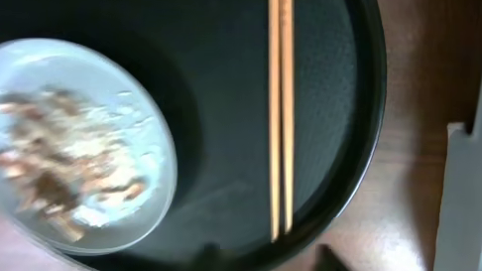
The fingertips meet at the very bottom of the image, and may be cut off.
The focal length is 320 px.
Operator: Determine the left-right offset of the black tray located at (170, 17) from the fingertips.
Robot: 0.072 m to the left
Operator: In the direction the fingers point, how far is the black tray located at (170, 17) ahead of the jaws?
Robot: 0.185 m
